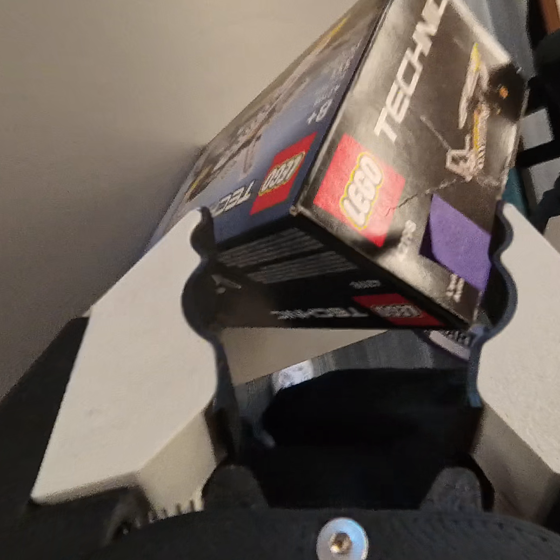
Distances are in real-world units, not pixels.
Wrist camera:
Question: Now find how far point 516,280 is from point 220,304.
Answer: Somewhere around 209 mm.

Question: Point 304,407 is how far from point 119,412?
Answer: Just about 732 mm.

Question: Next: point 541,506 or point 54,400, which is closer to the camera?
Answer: Point 541,506.

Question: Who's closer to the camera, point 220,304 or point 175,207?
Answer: Point 220,304, by the look of it.

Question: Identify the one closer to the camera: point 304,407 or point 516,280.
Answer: Point 516,280 is nearer the lens.

